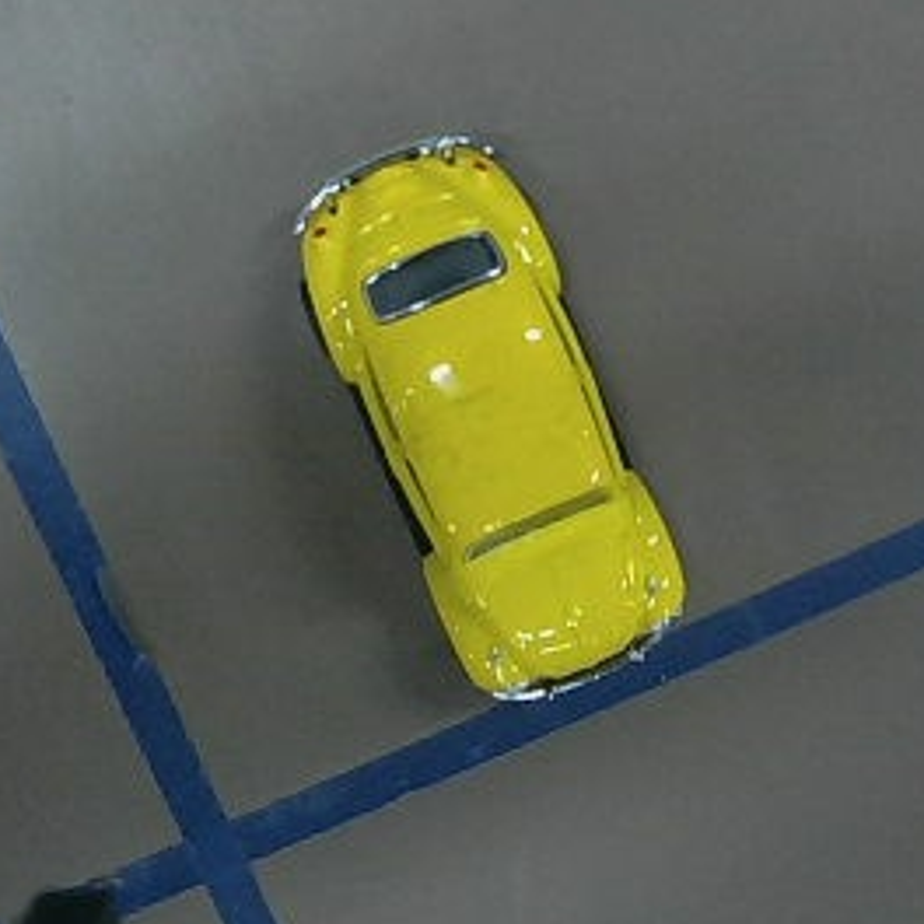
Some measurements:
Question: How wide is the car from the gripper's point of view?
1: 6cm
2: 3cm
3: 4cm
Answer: 3: 4cm

